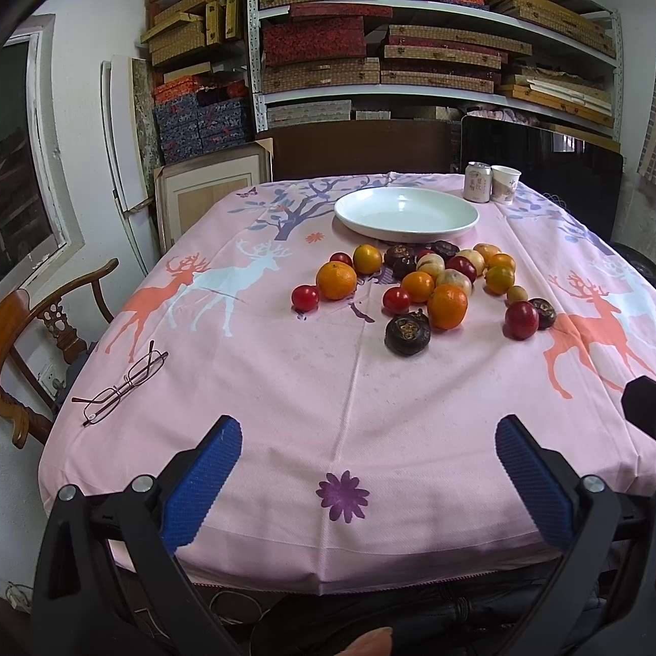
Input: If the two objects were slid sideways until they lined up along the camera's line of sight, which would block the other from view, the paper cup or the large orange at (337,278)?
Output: The large orange.
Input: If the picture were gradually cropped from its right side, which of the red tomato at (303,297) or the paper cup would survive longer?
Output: The red tomato.
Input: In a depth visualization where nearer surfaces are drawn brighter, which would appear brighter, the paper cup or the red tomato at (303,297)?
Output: The red tomato.
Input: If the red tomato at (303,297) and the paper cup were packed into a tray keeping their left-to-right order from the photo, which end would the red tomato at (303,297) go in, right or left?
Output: Left.
